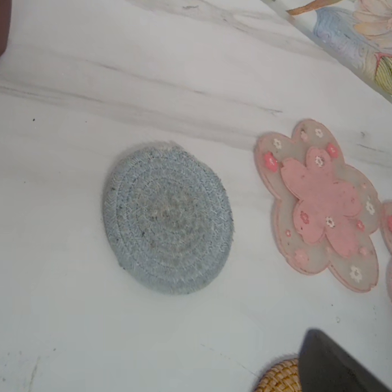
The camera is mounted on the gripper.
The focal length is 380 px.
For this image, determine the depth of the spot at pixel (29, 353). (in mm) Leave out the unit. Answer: 220
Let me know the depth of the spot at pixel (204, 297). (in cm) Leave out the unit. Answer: 29.8
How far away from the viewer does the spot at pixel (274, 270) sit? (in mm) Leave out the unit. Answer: 341
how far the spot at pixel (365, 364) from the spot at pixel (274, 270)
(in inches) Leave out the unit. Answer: 4.2
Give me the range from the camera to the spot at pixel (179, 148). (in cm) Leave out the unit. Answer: 31.9
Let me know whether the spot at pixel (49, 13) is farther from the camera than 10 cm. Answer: yep
